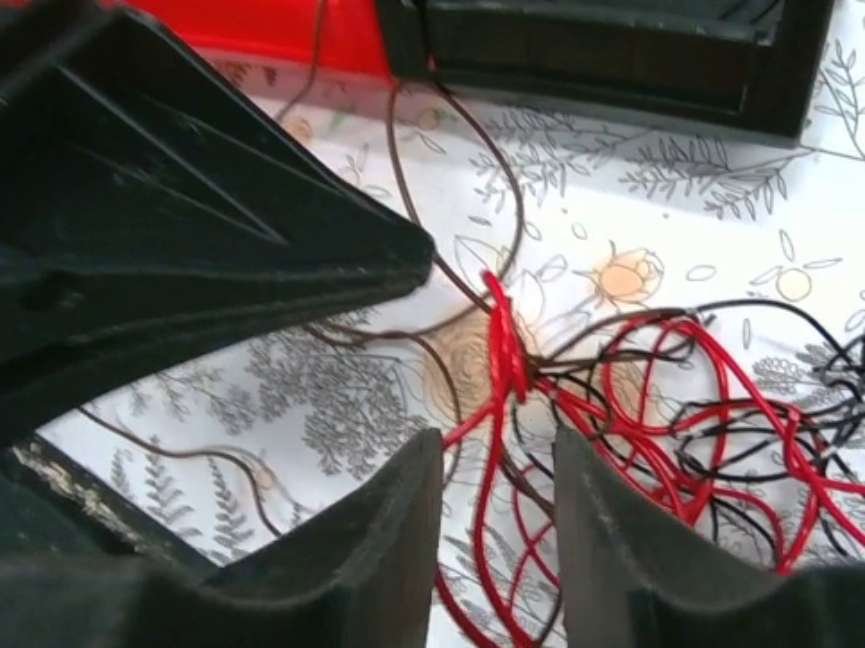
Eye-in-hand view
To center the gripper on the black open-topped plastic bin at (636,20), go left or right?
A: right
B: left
A: right
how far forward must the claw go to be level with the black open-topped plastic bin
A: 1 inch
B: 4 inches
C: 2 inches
B: 4 inches
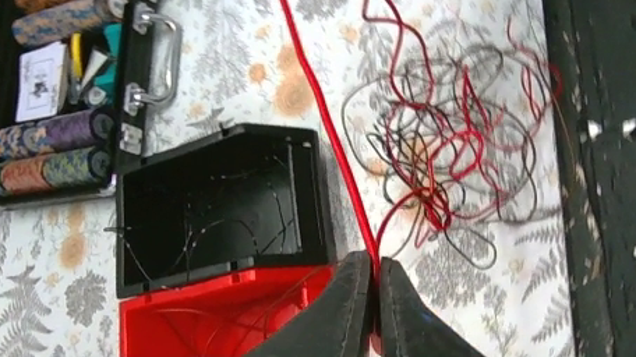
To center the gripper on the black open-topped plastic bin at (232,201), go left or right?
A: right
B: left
B: left
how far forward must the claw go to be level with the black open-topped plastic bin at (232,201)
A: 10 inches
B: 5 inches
A: 10 inches
